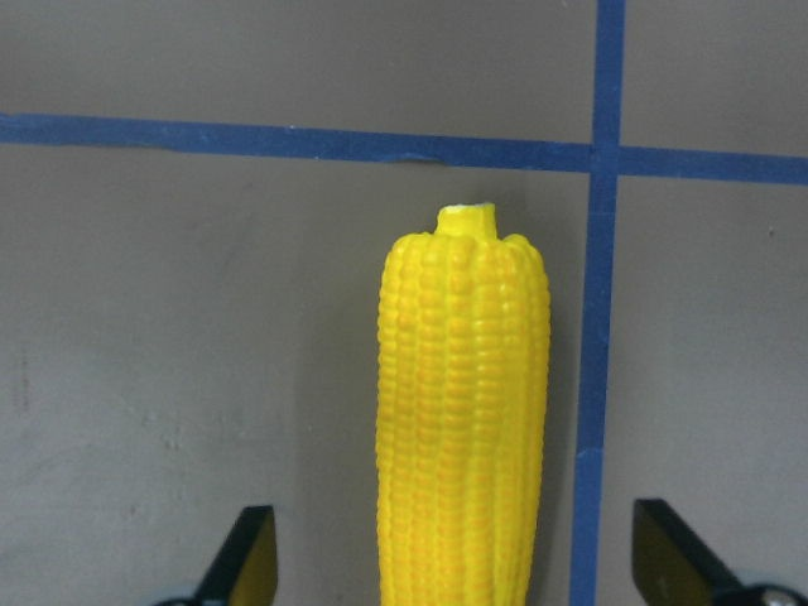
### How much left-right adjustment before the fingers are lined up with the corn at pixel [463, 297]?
Right 3 millimeters.

